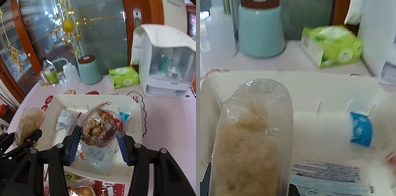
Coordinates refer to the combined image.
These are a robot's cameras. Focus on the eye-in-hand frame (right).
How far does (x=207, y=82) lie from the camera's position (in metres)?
0.251

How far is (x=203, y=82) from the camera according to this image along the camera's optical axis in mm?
242

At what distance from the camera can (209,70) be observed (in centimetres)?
39.2

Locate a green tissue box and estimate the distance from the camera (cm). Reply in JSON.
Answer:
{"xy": [332, 45], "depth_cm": 41.7}

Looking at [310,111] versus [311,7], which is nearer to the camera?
[310,111]

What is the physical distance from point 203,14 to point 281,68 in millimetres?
231

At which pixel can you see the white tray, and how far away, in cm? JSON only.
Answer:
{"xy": [204, 110], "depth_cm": 23.5}

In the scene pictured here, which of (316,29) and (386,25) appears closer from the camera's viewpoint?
(386,25)

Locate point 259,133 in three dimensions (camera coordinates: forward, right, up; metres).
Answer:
(0.081, -0.017, -0.016)

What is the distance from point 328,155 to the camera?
29.3 centimetres

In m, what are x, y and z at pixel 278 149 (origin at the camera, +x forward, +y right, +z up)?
(0.080, -0.008, -0.022)

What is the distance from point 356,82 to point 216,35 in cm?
30.9

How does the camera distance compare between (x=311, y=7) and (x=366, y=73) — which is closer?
(x=366, y=73)

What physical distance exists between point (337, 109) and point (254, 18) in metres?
0.247

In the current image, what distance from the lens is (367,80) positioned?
308 mm

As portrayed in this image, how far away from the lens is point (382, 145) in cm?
31.4

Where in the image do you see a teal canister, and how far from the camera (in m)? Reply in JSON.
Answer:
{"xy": [260, 30], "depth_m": 0.390}

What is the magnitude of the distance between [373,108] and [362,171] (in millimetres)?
127

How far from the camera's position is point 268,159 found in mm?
75

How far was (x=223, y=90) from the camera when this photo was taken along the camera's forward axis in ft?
0.910
